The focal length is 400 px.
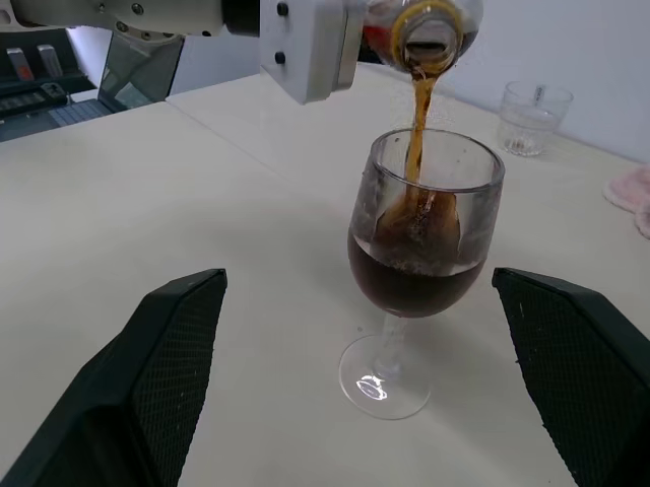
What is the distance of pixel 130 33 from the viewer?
22.0cm

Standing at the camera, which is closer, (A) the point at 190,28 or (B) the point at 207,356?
(B) the point at 207,356

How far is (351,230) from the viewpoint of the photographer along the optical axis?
0.678 ft

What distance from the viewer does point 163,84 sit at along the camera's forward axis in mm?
921

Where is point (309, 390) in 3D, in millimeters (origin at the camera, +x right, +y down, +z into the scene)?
(-8, 106, 284)

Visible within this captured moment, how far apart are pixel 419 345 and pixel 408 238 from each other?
0.545 feet

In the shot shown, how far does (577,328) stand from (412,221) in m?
0.11

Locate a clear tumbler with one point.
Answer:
[534,117]

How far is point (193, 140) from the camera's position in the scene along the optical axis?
592 mm

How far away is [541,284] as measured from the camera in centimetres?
8.3

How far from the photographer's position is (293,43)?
0.510 feet

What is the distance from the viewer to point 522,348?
9.0 cm

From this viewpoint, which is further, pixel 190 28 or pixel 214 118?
pixel 214 118

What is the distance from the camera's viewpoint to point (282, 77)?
6.66 inches

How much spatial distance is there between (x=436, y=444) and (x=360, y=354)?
0.08 m

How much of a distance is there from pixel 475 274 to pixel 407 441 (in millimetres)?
133

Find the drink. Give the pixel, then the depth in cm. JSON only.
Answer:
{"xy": [411, 268], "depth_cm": 18.3}

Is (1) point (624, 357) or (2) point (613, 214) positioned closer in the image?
(1) point (624, 357)

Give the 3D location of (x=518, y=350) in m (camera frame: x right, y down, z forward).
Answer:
(0.046, 0.025, 0.092)
